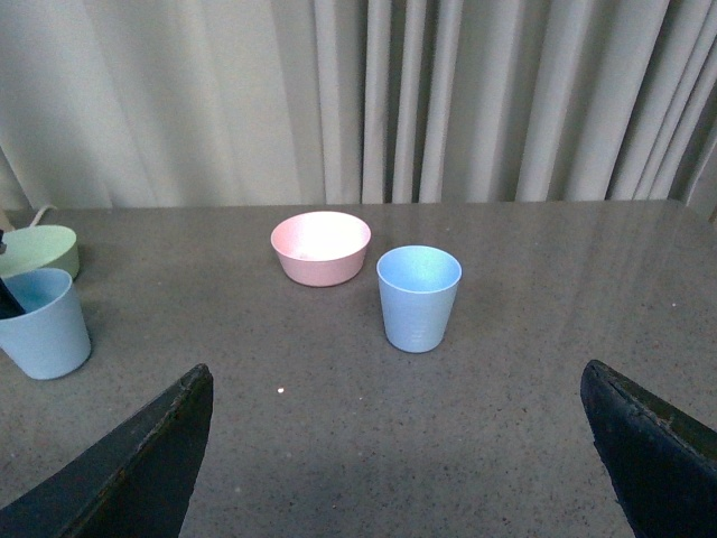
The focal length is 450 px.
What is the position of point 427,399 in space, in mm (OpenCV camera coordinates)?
(59, 107, 381)

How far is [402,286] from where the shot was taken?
445 millimetres

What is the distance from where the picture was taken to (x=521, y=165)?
71.1 cm

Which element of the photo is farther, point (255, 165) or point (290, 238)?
point (255, 165)

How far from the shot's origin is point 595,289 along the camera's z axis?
0.51 meters

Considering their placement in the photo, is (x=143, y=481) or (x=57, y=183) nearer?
(x=143, y=481)

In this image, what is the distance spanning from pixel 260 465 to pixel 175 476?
27.5 cm

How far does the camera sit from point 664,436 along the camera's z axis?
75mm

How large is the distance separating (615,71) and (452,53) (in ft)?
0.75

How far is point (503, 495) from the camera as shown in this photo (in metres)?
0.31

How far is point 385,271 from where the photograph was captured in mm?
424

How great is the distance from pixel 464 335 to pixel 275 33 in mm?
439

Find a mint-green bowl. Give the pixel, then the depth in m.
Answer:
[40,250], 0.568 m

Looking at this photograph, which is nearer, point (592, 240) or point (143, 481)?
point (143, 481)

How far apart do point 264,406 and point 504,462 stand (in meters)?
0.20

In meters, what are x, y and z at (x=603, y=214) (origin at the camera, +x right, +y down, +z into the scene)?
(0.375, -0.091, 0.680)

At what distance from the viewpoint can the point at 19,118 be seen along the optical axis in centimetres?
64.9

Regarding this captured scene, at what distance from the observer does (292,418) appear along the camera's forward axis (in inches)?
14.46
